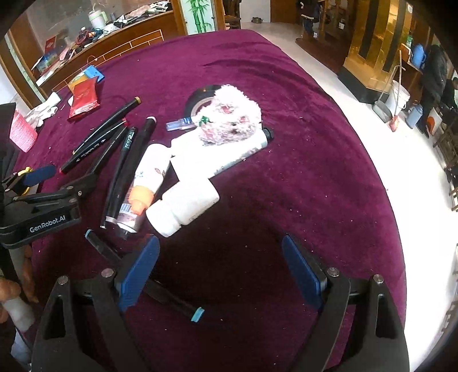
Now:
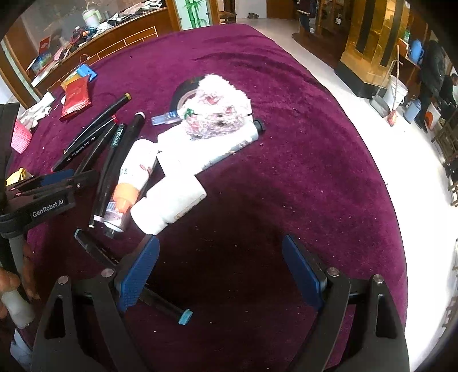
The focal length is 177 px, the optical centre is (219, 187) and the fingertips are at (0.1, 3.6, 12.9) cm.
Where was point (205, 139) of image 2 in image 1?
[218, 145]
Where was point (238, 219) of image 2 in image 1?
[248, 222]
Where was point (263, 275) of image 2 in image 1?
[270, 274]
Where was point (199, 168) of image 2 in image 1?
[212, 173]
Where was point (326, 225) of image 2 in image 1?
[330, 228]
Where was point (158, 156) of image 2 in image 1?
[172, 160]
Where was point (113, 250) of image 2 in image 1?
[125, 250]
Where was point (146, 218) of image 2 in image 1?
[160, 219]
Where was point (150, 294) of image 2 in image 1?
[164, 292]
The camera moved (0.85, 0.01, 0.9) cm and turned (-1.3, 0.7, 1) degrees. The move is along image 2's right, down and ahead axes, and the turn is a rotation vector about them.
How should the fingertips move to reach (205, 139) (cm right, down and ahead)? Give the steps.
Match in image 1: (218, 145)
Lens distortion: small
With the camera's turn undone = (218, 145) rotated by (1.3, -0.7, -1) degrees = (215, 141)
Shift in x = 215 - 205 = 10 px
Pixels from centre = 215 - 219 = -4 px
Depth = (focal length · move right - pixels from centre · move ahead) / shift = (177 · 0.85 - (-4) · 0.9) / 10 = (150.45 - (-3.6)) / 10 = 154.05 / 10 = 15.4 cm
Right of the camera = (x - centre x) · depth / focal length = (205 - 219) · 15.4 / 177 = -1.2 cm
Down from the camera = (y - centre y) · depth / focal length = (139 - 187) · 15.4 / 177 = -4.2 cm
From the fingertips = (right, down, depth) - fingertips = (-1.2, -4.2, 15.4) - (0.1, 3.6, 12.9) = (-1.3, -7.8, 2.5) cm
Between the fingers? no
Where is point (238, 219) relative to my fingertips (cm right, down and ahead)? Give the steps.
Match in image 1: (248, 222)
Lens distortion: small
With the camera's turn undone = (248, 222) rotated by (1.3, -0.7, -1) degrees = (246, 217)
Shift in x = 246 - 238 = 8 px, too small to triangulate
Estimated depth ≈ 14.4 cm
Right of the camera = (x - centre x) · depth / focal length = (238 - 219) · 14.4 / 177 = 1.5 cm
Down from the camera = (y - centre y) · depth / focal length = (219 - 187) · 14.4 / 177 = 2.6 cm
From the fingertips = (right, down, depth) - fingertips = (1.5, 2.6, 14.4) - (0.1, 3.6, 12.9) = (1.4, -1.0, 1.5) cm
Between the fingers? no
